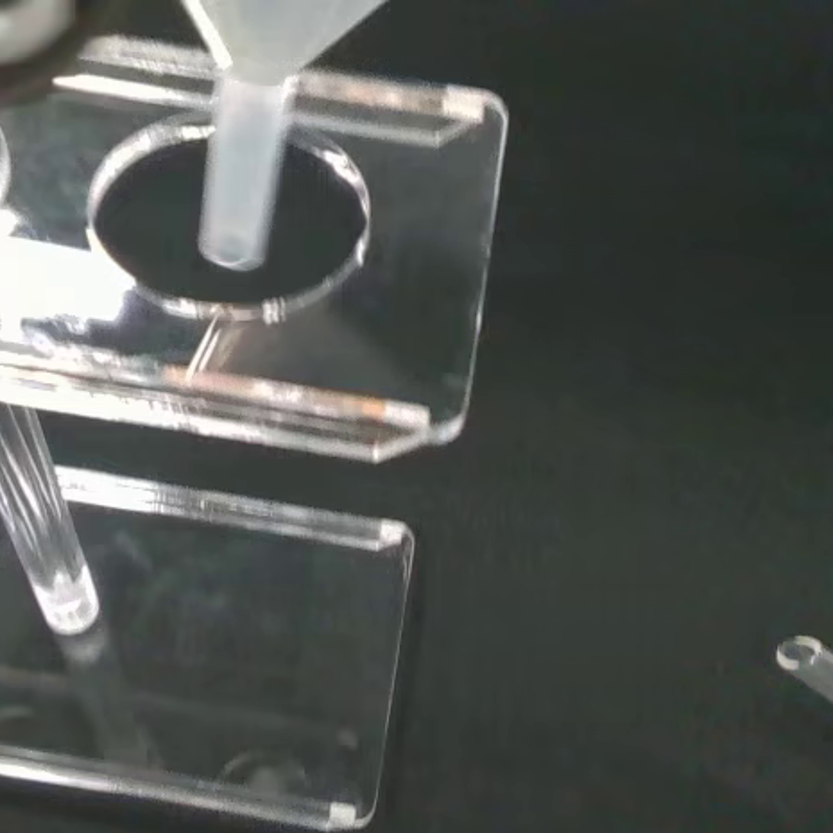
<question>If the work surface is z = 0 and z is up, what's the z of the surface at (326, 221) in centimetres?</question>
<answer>approx. 18.4 cm</answer>
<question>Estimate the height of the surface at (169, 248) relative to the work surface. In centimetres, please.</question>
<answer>approx. 18.4 cm</answer>
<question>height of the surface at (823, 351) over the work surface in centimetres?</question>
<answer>approx. 0.0 cm</answer>
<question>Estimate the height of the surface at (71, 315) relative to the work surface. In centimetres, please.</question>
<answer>approx. 18.3 cm</answer>
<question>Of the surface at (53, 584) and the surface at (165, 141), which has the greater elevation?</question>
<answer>the surface at (165, 141)</answer>
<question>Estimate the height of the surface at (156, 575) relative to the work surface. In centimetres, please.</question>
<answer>approx. 0.0 cm</answer>
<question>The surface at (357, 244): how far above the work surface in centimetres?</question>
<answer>approx. 18.4 cm</answer>
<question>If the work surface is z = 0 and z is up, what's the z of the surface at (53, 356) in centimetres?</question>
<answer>approx. 18.3 cm</answer>
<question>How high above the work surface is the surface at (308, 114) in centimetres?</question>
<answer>approx. 18.3 cm</answer>
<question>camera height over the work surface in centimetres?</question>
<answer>approx. 31.7 cm</answer>
